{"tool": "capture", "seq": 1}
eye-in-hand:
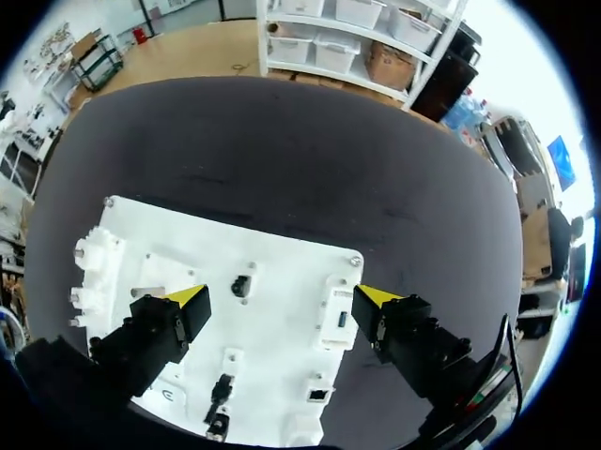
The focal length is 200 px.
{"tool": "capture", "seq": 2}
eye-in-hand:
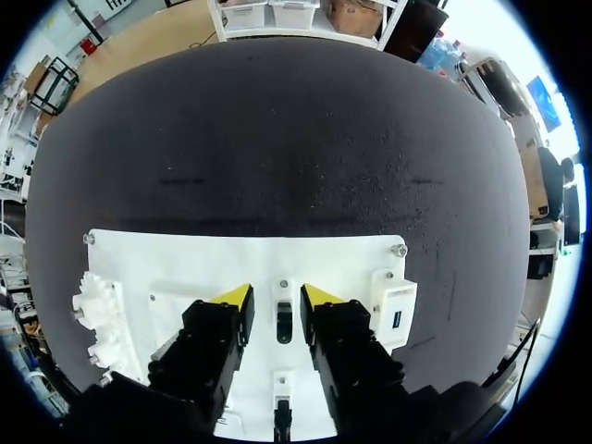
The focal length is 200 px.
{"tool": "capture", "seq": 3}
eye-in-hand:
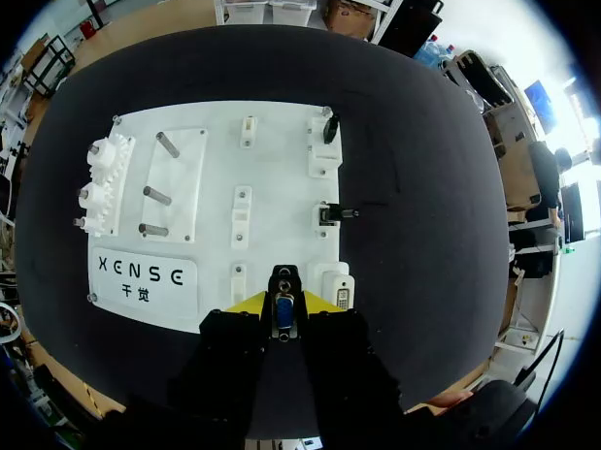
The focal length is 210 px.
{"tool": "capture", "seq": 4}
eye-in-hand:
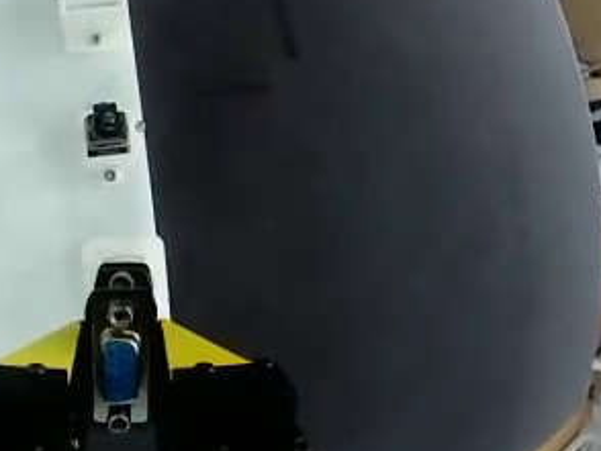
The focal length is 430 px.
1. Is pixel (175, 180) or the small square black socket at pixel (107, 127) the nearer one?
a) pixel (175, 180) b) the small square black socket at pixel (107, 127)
b
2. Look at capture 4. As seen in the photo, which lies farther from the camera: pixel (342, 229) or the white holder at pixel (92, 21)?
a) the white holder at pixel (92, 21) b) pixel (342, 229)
b
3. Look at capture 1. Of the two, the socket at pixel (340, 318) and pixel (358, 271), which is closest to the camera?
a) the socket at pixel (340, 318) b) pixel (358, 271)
a
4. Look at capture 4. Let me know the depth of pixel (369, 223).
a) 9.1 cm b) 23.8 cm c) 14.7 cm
b
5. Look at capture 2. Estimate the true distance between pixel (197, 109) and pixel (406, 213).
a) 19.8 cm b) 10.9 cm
a
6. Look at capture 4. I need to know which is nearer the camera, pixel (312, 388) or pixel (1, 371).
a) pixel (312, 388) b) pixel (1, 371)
b
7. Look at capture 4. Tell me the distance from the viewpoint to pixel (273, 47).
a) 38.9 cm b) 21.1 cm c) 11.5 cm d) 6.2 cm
b
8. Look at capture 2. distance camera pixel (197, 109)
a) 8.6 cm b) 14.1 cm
b
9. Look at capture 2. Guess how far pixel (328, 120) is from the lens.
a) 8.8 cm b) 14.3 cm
b
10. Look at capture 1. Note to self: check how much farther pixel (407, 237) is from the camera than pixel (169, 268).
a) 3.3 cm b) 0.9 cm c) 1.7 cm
a
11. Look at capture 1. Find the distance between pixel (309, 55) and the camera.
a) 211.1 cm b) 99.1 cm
b
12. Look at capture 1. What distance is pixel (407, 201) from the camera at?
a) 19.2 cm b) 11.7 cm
a
